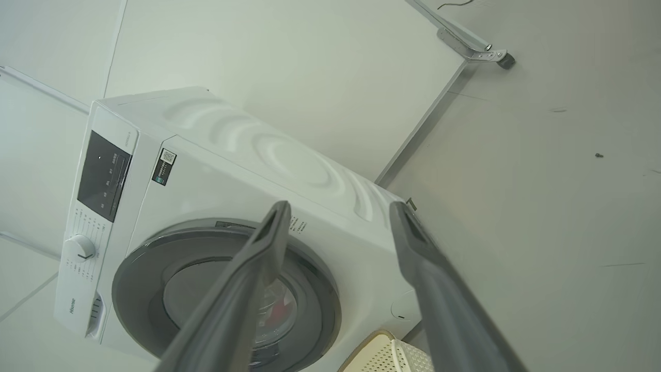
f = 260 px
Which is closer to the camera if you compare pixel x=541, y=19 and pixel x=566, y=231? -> pixel x=566, y=231
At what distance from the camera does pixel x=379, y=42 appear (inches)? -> 34.3 inches
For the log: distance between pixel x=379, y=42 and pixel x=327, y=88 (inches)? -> 9.3 inches
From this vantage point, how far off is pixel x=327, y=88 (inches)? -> 36.4 inches
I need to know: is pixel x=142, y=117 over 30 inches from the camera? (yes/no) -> no
